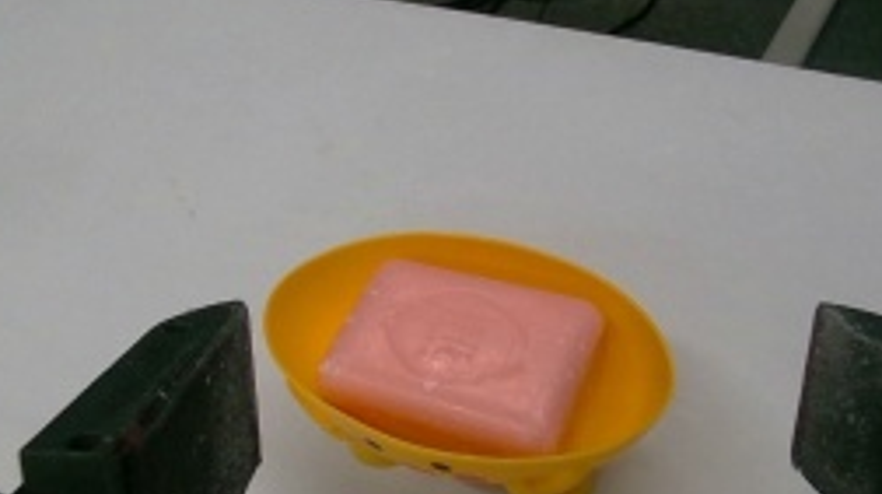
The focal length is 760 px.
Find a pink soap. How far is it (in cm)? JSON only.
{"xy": [463, 348], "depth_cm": 22.1}
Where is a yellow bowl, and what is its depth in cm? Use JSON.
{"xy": [544, 481], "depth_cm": 20.7}
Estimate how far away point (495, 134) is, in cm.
36.0
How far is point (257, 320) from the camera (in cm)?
31.5
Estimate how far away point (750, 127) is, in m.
0.34
